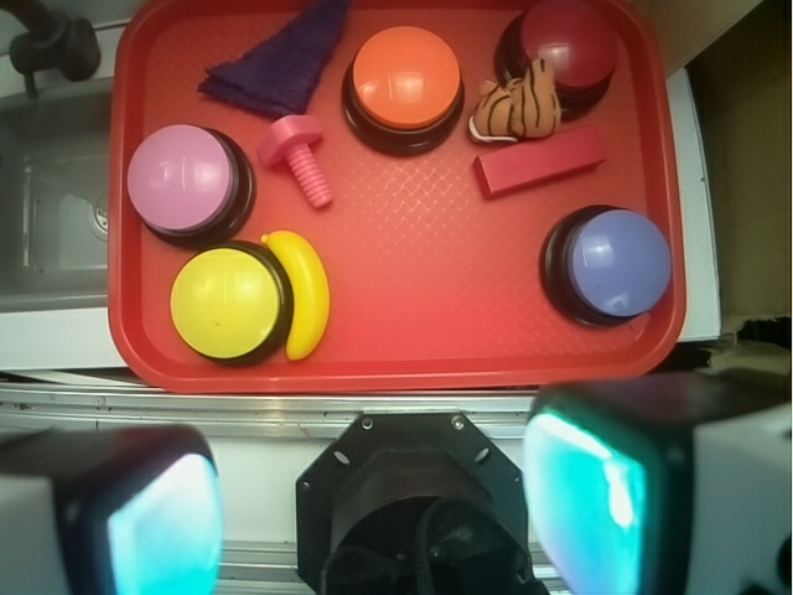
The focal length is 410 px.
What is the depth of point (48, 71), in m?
0.294
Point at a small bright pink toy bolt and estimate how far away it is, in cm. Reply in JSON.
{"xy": [300, 154], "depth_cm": 27.1}
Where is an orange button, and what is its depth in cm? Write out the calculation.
Position in the image: (403, 81)
Edges: (357, 54), (453, 102)
Size in the image = sqrt((453 - 357)^2 + (102 - 54)^2) = 107 px
True size: about 7.0 cm
Depth = focal length * true size / size in the image = 410 * 7.0 / 107 = 26.8 cm
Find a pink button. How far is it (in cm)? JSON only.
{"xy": [187, 180], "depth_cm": 26.0}
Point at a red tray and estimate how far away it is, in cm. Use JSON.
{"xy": [421, 322], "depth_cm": 28.9}
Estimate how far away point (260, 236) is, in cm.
28.7
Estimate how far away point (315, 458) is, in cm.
27.9
